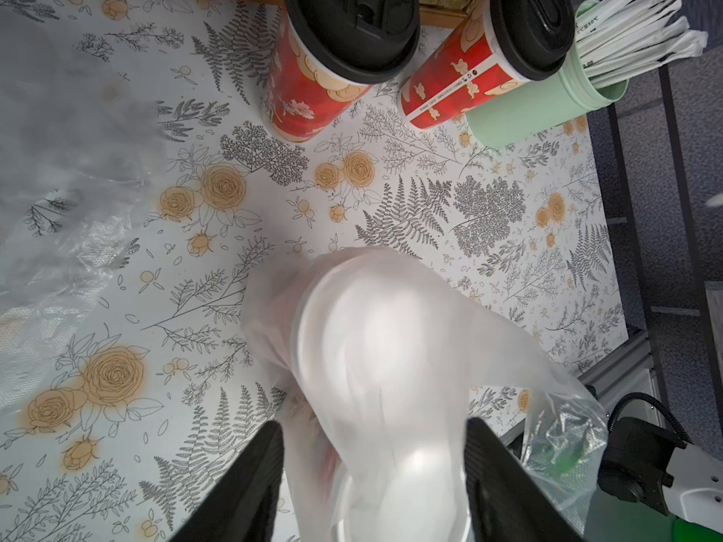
The left/right displacement of the pale green straw cup at 555,99 relative to the tool tip is 20.9 cm to the right.
The pale green straw cup at 555,99 lies ahead of the gripper tips, along the gripper axis, by 33.7 cm.
As shown by the wrist cam, the gripper reaches the pale green straw cup at 555,99 in aim by moving up.
